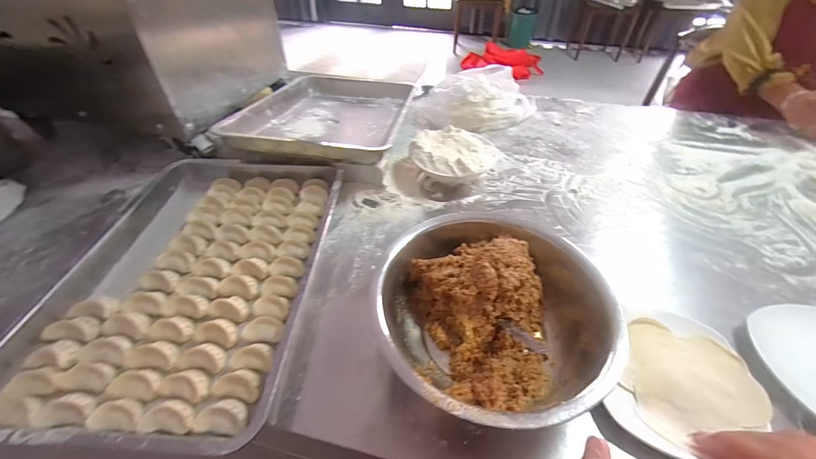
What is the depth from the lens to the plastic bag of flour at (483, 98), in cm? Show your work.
Opposite edges: (417, 120), (528, 97)
Physical size across the line of sight ≈ 28.7 cm
Apparent size = √((528 − 417)² + (120 − 97)²) = 113 px
Focal length ≈ 350 px
Depth = focal length × physical size ÷ apparent size = 350 × 28.7 ÷ 113 = 88.9 cm
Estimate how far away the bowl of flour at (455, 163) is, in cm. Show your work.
Opposite edges: (408, 155), (502, 155)
Physical size across the line of sight ≈ 19.3 cm
Apparent size = 502 − 408 = 94 px
Depth = focal length × physical size ÷ apparent size = 350 × 19.3 ÷ 94 = 71.9 cm
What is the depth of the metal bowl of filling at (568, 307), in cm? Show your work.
Opposite edges: (375, 317), (625, 318)
Physical size across the line of sight ≈ 32.5 cm
Apparent size = √((625 − 375)² + (318 − 317)²) = 250 px
Depth = focal length × physical size ÷ apparent size = 350 × 32.5 ÷ 250 = 45.5 cm
